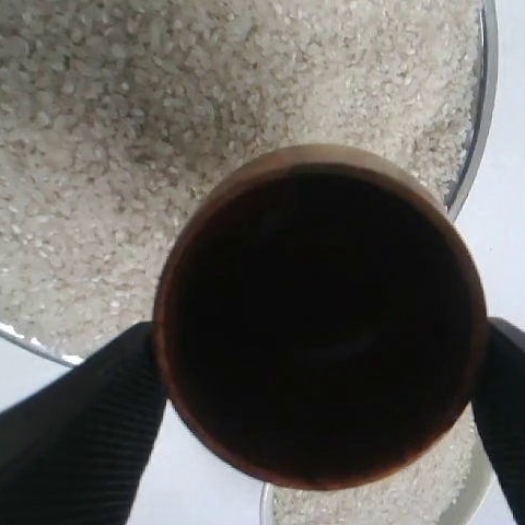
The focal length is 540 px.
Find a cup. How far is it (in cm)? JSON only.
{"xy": [319, 312], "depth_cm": 16.5}
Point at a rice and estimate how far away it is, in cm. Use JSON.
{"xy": [108, 109], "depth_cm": 17.6}
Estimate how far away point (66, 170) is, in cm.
17.2
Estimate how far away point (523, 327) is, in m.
0.337
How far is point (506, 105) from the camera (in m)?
0.289
